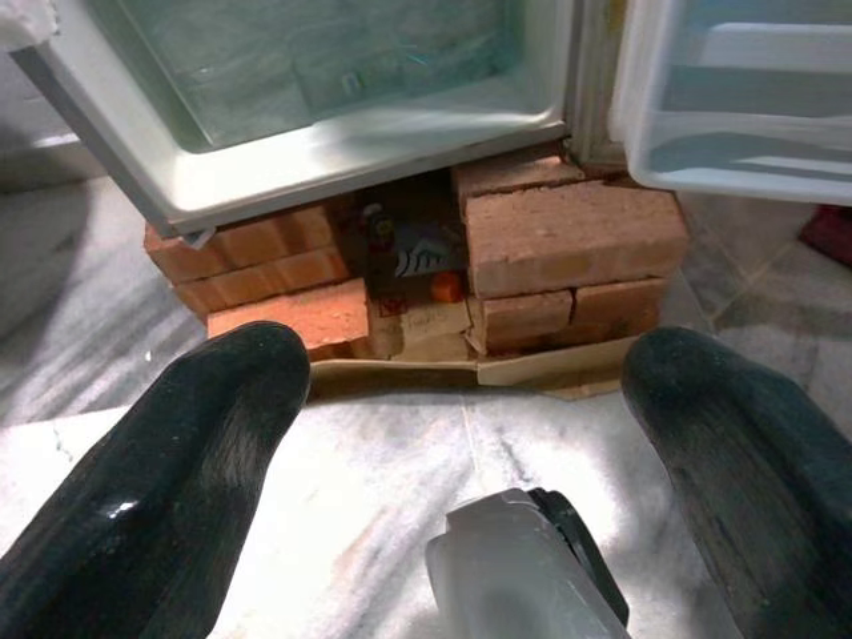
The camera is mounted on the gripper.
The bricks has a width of eleven centimetres.
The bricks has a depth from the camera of fifty-three centimetres.
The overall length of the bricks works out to twenty-one centimetres.
